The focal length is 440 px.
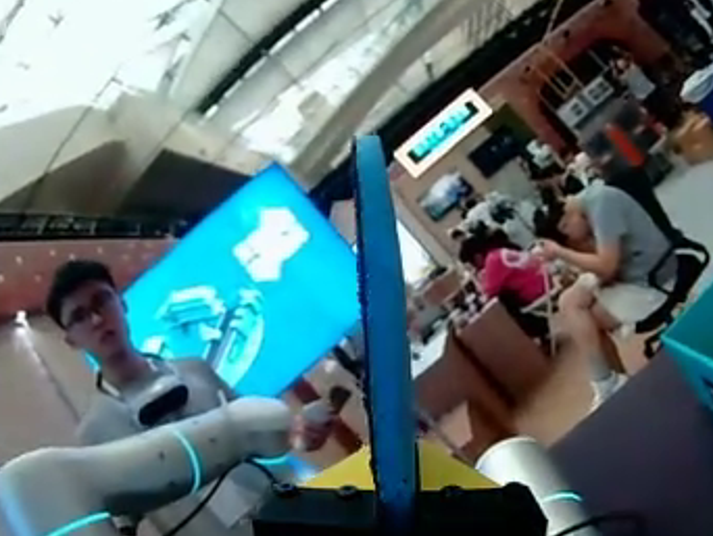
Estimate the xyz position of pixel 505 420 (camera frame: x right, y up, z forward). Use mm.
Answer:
(955, -992, 2615)

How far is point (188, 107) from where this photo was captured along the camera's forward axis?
510.5 centimetres

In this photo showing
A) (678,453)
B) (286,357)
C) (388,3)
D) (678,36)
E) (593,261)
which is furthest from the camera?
(388,3)

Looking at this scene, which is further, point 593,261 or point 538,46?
point 538,46

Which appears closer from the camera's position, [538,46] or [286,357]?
[286,357]

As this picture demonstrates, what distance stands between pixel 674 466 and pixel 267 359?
4.083 feet

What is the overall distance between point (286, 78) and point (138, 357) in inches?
220.18

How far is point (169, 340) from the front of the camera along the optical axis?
1.45 metres

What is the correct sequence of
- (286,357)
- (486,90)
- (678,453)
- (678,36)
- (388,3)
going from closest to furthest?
1. (678,453)
2. (286,357)
3. (678,36)
4. (388,3)
5. (486,90)

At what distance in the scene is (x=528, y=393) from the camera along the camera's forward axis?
285.4 cm

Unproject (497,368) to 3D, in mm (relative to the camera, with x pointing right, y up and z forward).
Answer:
(975, -700, 2898)

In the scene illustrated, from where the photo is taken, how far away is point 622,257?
1.55m

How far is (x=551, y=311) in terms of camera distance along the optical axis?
3078 millimetres

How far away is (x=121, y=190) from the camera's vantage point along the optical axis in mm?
5226

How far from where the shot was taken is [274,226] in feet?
4.93

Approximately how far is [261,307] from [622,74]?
5.50 metres

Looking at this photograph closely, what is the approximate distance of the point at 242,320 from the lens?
1.46 m

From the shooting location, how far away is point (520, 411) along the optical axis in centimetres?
271.7

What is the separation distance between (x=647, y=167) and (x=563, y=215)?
138.27 inches

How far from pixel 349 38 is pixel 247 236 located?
531.4 cm

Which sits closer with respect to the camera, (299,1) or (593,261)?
(593,261)

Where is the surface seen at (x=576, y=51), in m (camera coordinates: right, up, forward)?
(3.246, 3.356, 5.487)

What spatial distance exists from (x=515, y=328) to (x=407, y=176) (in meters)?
4.12
